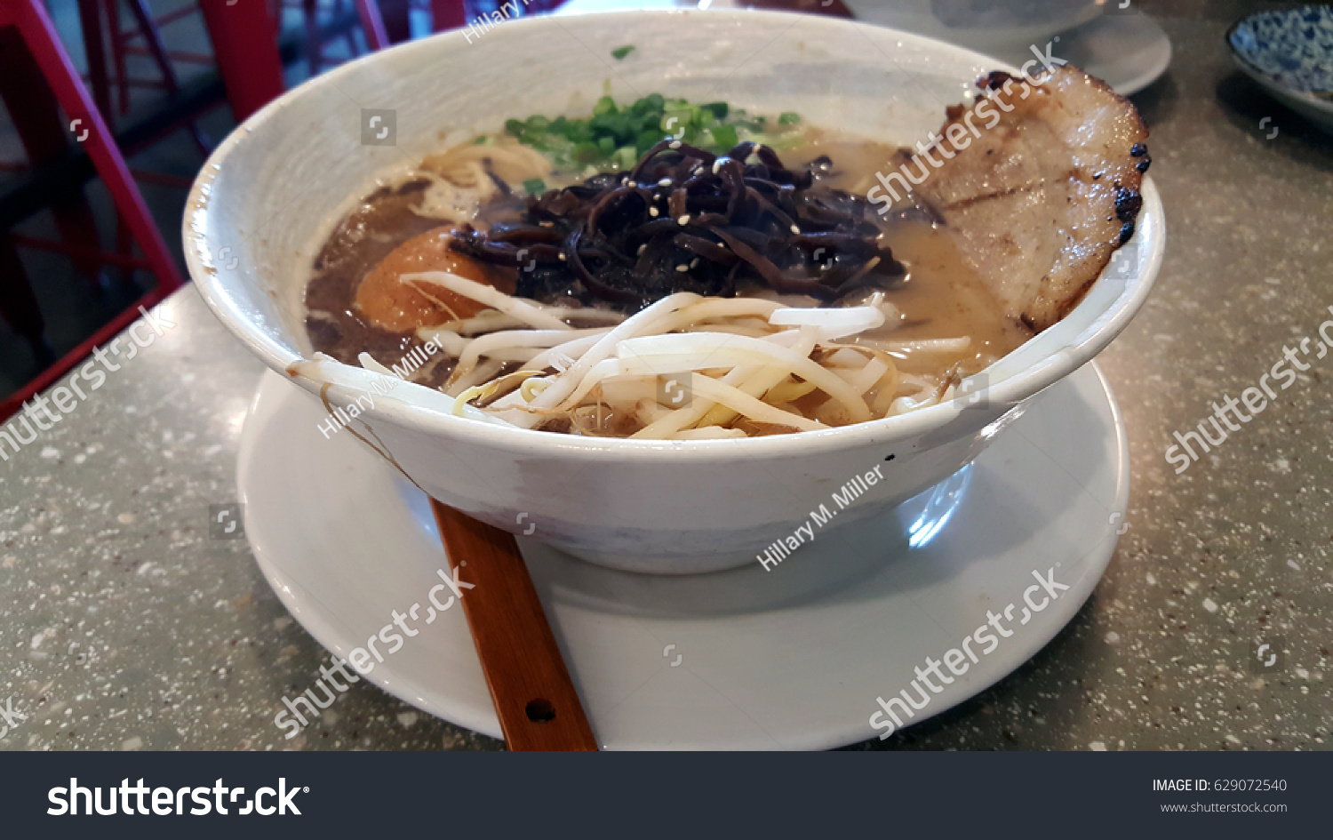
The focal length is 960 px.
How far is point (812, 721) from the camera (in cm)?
17.7
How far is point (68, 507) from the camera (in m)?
0.247
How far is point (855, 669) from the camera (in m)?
0.186
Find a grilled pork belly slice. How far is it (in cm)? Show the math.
Position in the image: (1039, 187)
Endpoints: (1017, 317), (1060, 67)
Apparent size = sqrt((1060 - 1017)**2 + (317 - 67)**2) = 254 px
Physical size ~ 6.3 cm
Depth = focal length * physical size / apparent size = 960 * 6.3 / 254 = 23.8 cm
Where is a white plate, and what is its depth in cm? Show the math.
Position in the image: (724, 618)
Endpoints: (277, 591), (1097, 578)
Apparent size = sqrt((1097 - 277)**2 + (591 - 578)**2) = 820 px
Physical size ~ 17.4 cm
Depth = focal length * physical size / apparent size = 960 * 17.4 / 820 = 20.4 cm
